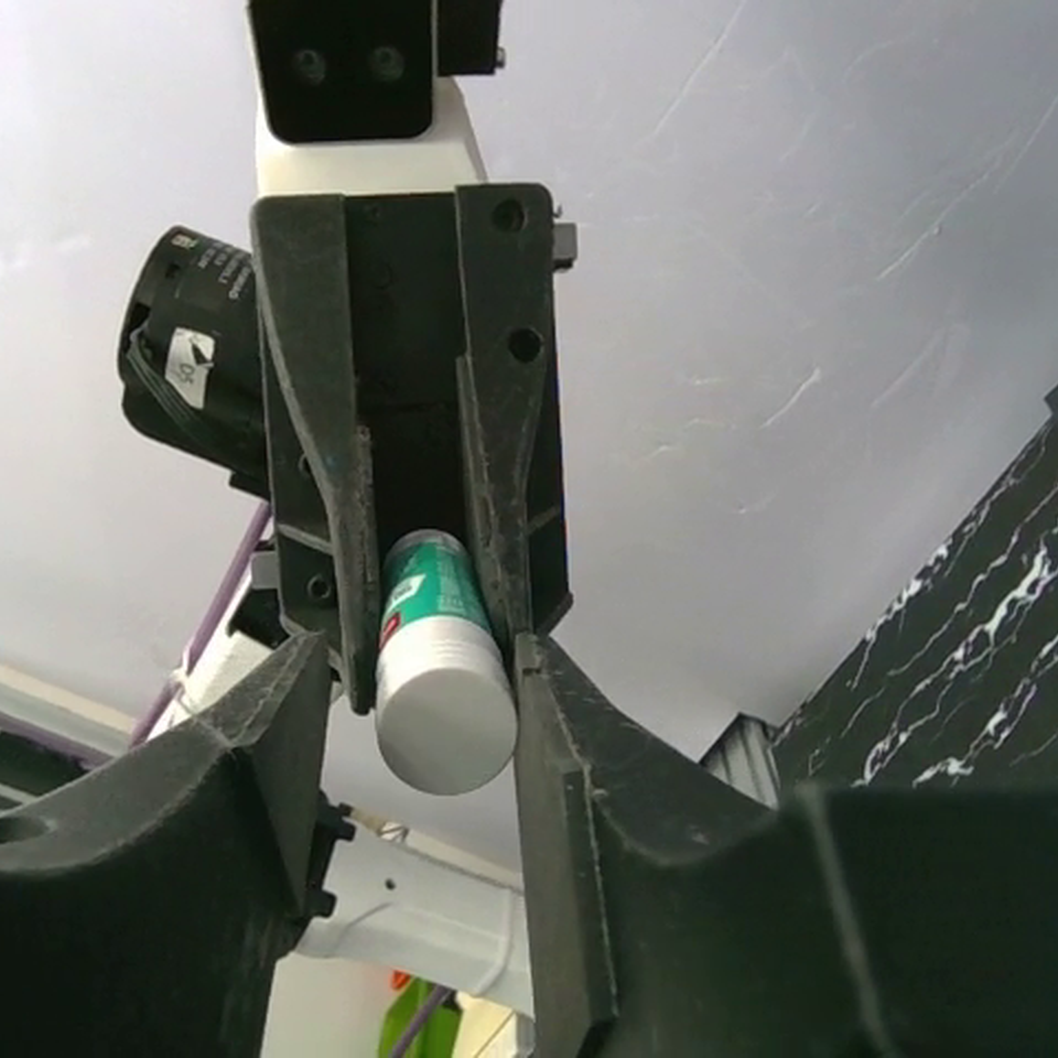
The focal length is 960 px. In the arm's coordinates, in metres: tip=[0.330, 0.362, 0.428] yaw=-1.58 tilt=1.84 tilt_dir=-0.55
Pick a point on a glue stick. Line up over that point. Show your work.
Glue stick: at (446, 704)
Spot straight below the gripper: (414, 651)
Error right in the picture ~ 0.002 m
Error up in the picture ~ -0.017 m
Picture right, in the arm's axes = (cos(yaw), sin(yaw)) = (cos(-1.58), sin(-1.58)) = (-0.009, -1.000)
Picture up, in the arm's axes = (-sin(yaw), cos(yaw)) = (1.000, -0.009)
Move = error right * picture right + error up * picture up = 0.002 * (-0.009, -1.000) + (-0.017) * (1.000, -0.009) = (-0.017, -0.002) m
New position = tip + move = (0.330, 0.362) + (-0.017, -0.002) = (0.313, 0.360) m
Distance to move = sqrt((-0.017)**2 + (-0.002)**2) = 0.017 m
Lined up before the move (within 0.02 m)? 0.017 < 0.02, so yes
